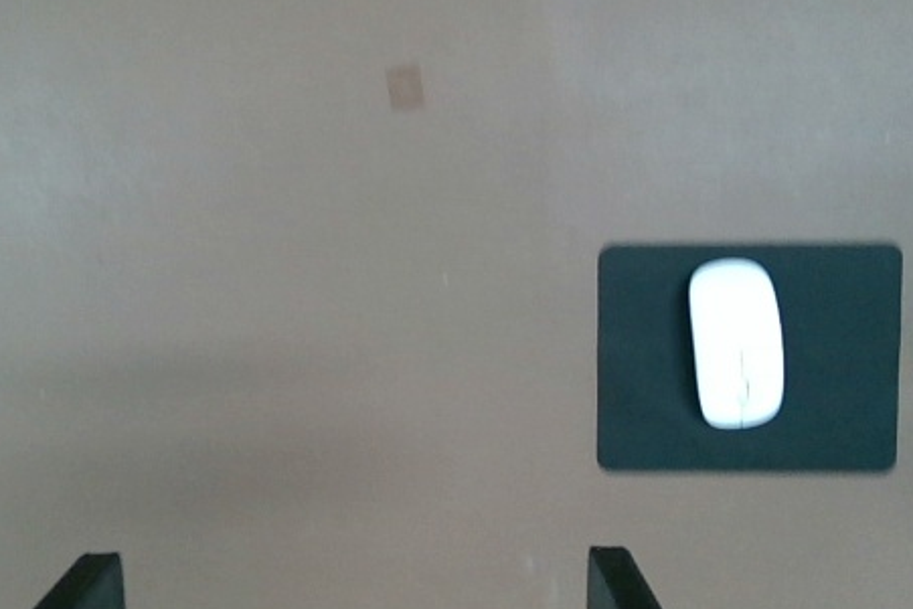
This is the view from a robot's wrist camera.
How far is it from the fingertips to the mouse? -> About 43.2 cm
